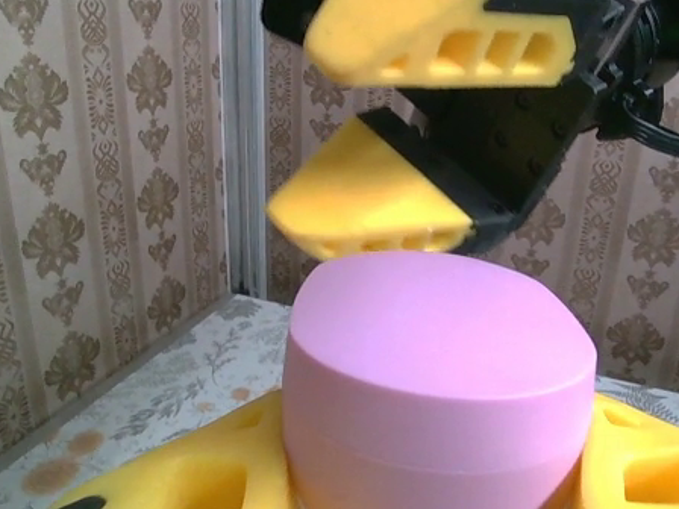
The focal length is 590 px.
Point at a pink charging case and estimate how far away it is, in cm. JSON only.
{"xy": [437, 387], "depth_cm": 6.4}
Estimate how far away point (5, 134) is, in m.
0.49
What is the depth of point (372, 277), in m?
0.09
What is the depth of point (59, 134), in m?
0.54
